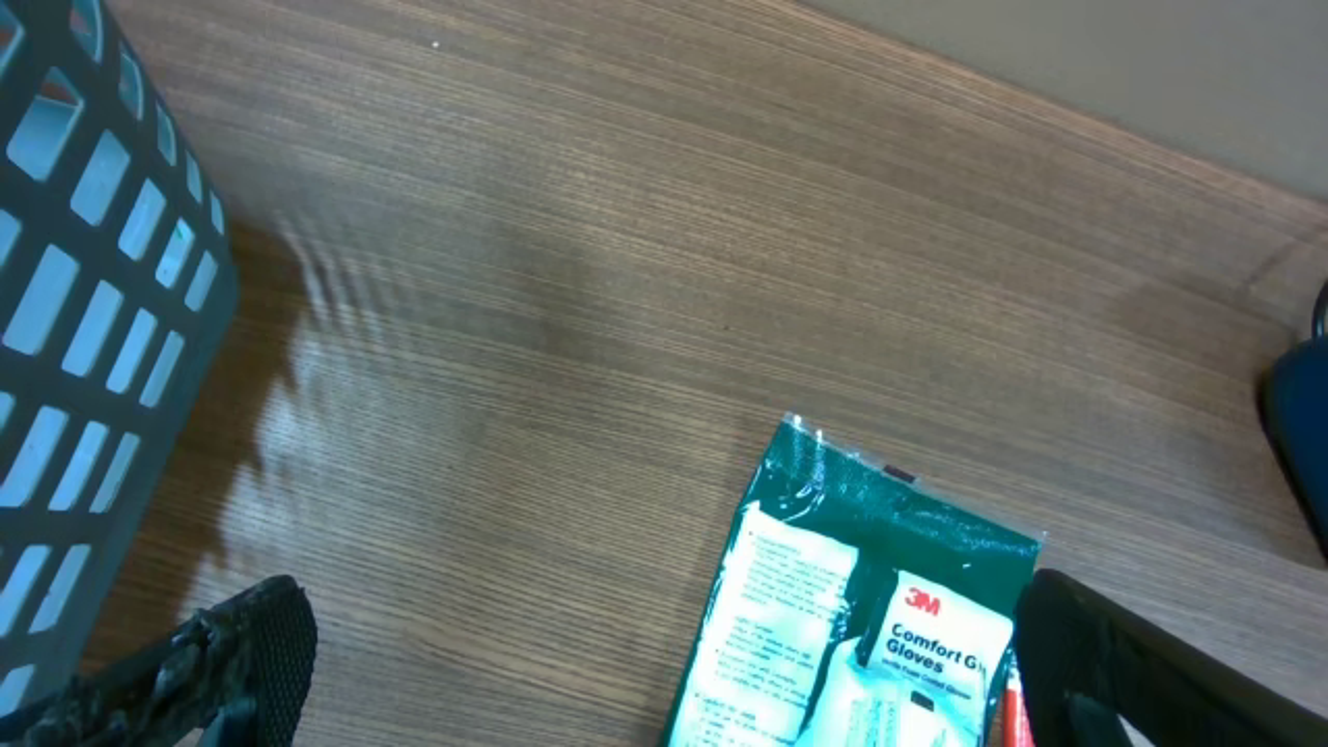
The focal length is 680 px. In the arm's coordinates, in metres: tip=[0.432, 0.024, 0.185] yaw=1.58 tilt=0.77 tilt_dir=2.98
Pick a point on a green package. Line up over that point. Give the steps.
Green package: at (851, 652)
Going straight down, the gripper lands at: (584, 591)
Offset right in the picture ≈ 0.112 m
Offset up in the picture ≈ -0.024 m
Picture right, in the arm's axes = (cos(yaw), sin(yaw)) = (cos(1.58), sin(1.58)) = (-0.009, 1.000)
Picture up, in the arm's axes = (-sin(yaw), cos(yaw)) = (-1.000, -0.009)
Move = offset right * picture right + offset up * picture up = 0.112 * (-0.009, 1.000) + (-0.024) * (-1.000, -0.009) = (0.023, 0.112) m
Goal = tip + move = (0.432, 0.024) + (0.023, 0.112) = (0.455, 0.136) m
Length of the move = sqrt(0.023^2 + 0.112^2) = 0.114 m
Already lined up (within 0.02 m)? 0.114 >= 0.02, so no
